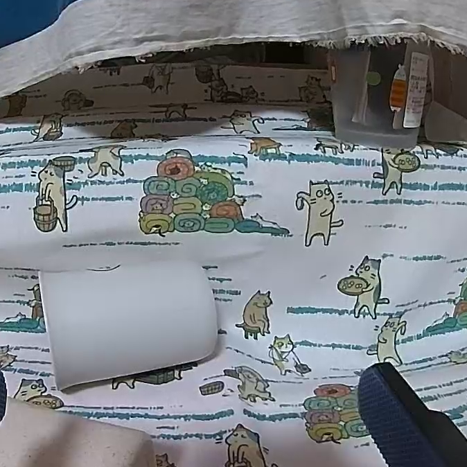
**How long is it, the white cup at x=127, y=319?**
roughly 10.9 centimeters

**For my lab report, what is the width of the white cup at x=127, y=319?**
roughly 7.1 centimeters

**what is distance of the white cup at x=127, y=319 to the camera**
roughly 25.8 centimeters

